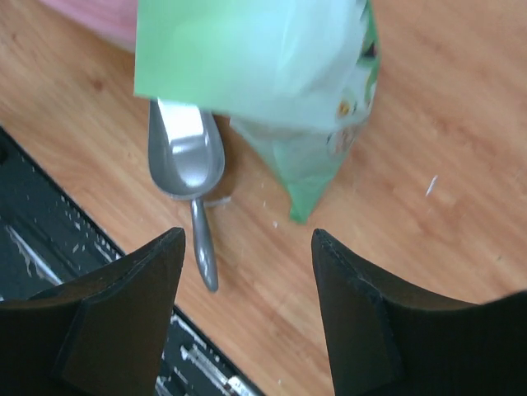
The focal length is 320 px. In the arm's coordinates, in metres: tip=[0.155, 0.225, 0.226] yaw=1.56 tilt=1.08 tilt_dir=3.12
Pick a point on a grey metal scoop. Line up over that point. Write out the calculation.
Grey metal scoop: pixel (185, 146)
Spot straight below the gripper: (253, 254)
Gap right in the picture ≈ -0.079 m
Gap up in the picture ≈ 0.123 m
Picture right, in the arm's axes = (cos(yaw), sin(yaw)) = (cos(1.56), sin(1.56)) = (0.011, 1.000)
Picture up, in the arm's axes = (-sin(yaw), cos(yaw)) = (-1.000, 0.011)
Move = gap right × picture right + gap up × picture up = -0.079 × (0.011, 1.000) + 0.123 × (-1.000, 0.011) = (-0.124, -0.078) m
New position = tip + move = (0.155, 0.225) + (-0.124, -0.078) = (0.031, 0.147) m
Length of the move = √((-0.124)² + (-0.078)²) = 0.146 m
Lined up already (within 0.02 m)? 0.146 ≥ 0.02, so no
